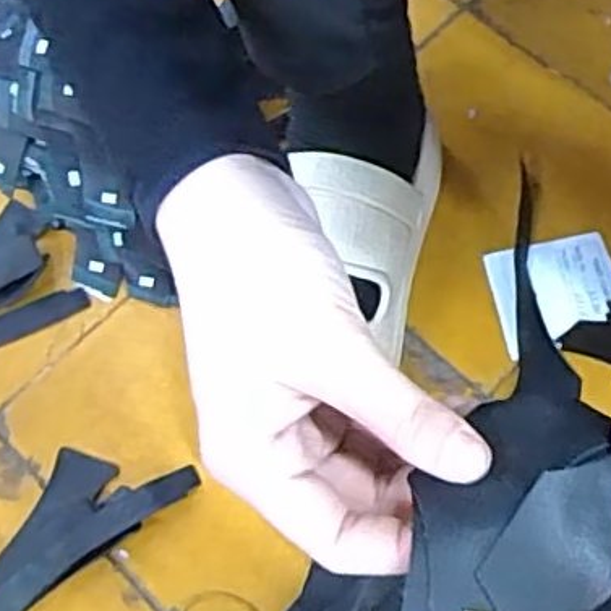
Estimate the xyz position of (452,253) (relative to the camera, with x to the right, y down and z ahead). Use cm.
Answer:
(9.0, -3.1, 54.5)

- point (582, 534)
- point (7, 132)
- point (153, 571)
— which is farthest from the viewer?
point (7, 132)

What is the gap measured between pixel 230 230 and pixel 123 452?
10.90 inches

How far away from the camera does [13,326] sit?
56.2cm

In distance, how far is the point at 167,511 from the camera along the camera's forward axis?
1.630 ft

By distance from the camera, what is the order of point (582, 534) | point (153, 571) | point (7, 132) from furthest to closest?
point (7, 132), point (153, 571), point (582, 534)

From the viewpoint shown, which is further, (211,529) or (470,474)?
(211,529)

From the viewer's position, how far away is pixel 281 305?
0.265 meters

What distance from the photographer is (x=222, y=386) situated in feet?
0.883

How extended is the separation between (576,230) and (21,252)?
0.336 metres

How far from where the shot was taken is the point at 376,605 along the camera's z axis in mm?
458

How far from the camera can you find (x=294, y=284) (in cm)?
26.3

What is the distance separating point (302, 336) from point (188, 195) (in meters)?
0.055

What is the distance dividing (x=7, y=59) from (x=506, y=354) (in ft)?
1.101

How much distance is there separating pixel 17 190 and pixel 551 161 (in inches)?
12.62

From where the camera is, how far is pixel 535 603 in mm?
239

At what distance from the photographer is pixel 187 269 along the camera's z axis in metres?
0.280

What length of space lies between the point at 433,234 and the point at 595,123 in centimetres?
13.0

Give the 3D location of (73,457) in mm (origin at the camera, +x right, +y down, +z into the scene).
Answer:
(-126, 84, 520)

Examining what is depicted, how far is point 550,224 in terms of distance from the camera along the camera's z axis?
1.780ft

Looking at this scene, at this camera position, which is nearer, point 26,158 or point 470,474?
point 470,474

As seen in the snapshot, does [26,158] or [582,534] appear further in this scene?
[26,158]

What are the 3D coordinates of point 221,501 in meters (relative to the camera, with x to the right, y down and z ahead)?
(-0.044, 0.106, 0.497)
